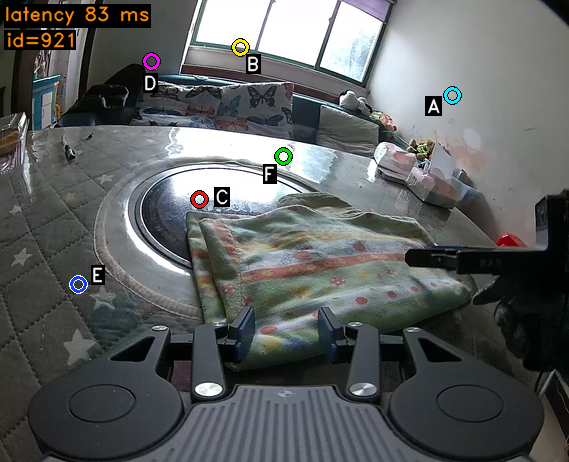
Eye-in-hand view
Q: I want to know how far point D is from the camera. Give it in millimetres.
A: 1400 mm
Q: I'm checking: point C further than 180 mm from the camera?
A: yep
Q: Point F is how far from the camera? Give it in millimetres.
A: 492 mm
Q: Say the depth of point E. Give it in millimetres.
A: 151 mm
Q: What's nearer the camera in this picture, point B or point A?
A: point A
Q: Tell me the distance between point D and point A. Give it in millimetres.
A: 2437 mm
